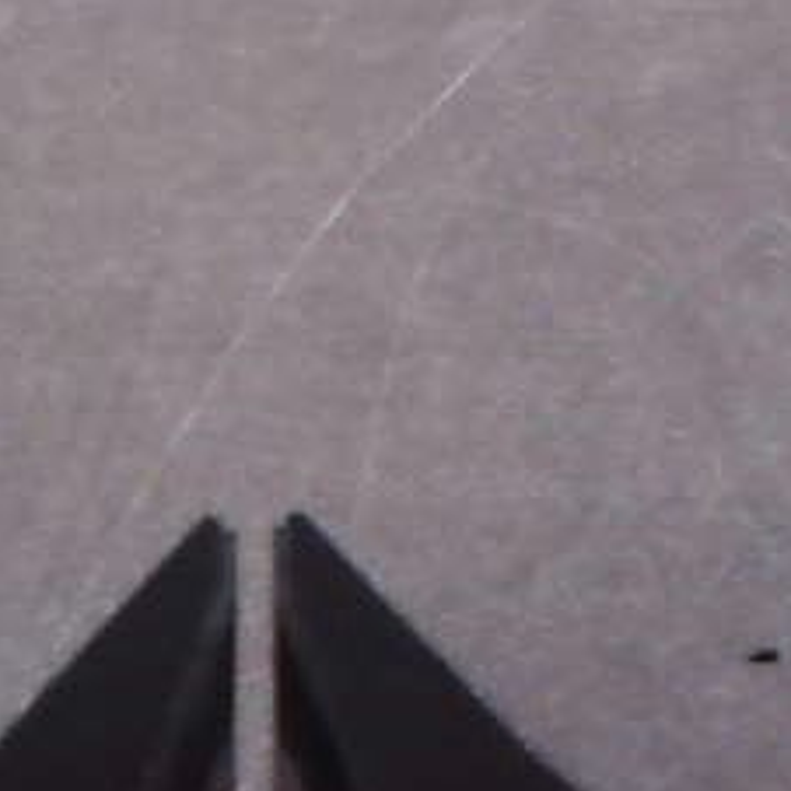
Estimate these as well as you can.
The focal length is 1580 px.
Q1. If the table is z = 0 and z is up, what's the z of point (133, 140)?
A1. 0.000 m.

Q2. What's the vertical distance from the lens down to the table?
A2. 0.210 m.

